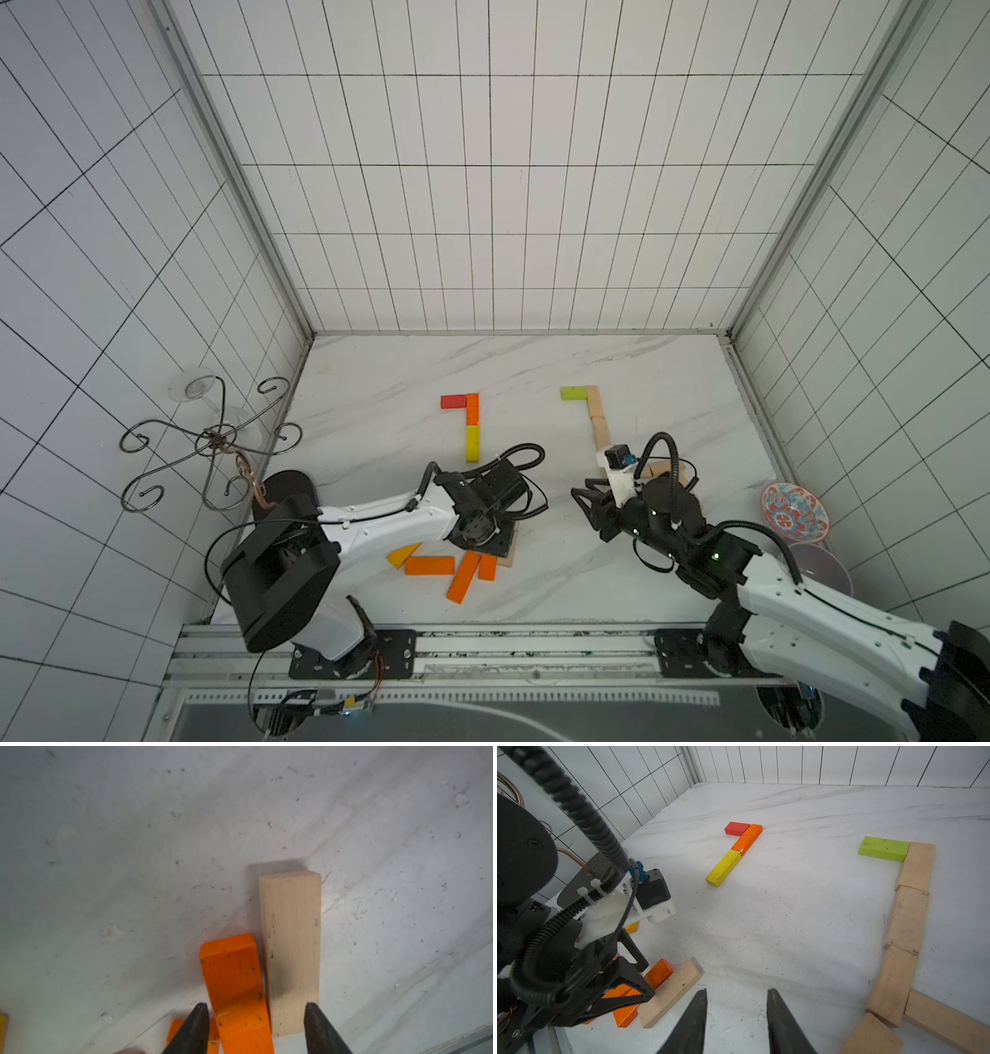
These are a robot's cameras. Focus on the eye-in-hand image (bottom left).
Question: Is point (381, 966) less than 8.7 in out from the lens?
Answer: yep

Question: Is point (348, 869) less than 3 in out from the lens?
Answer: nope

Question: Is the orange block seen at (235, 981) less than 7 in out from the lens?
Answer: yep

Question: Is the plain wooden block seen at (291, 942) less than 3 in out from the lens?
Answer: nope

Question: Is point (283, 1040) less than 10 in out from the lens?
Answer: yep

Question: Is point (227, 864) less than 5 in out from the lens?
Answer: yep

